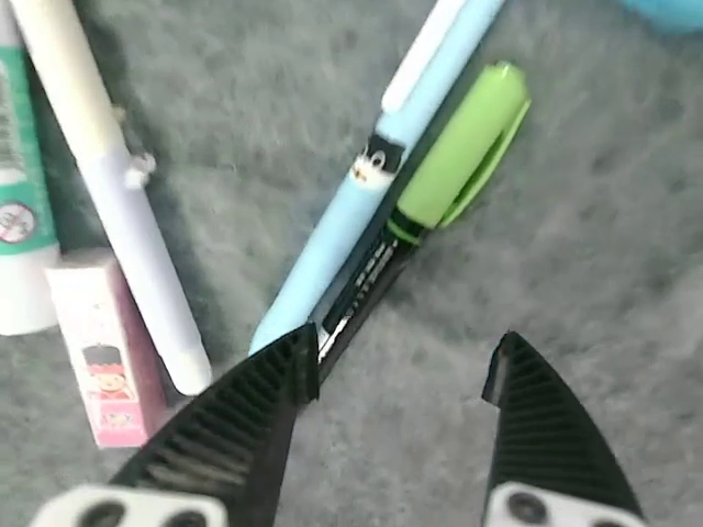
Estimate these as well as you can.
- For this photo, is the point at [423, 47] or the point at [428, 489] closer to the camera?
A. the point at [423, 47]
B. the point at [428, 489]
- A
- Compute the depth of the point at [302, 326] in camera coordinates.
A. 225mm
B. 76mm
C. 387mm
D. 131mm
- D
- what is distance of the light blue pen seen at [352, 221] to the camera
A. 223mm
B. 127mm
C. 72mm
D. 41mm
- B
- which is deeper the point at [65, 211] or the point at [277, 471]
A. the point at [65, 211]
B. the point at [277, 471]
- A
